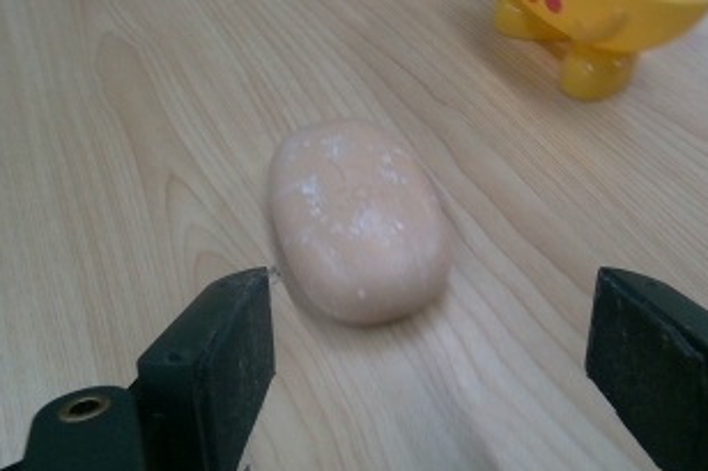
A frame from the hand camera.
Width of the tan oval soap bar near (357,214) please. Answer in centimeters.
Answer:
5.7
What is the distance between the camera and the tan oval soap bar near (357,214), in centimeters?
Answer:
16.7
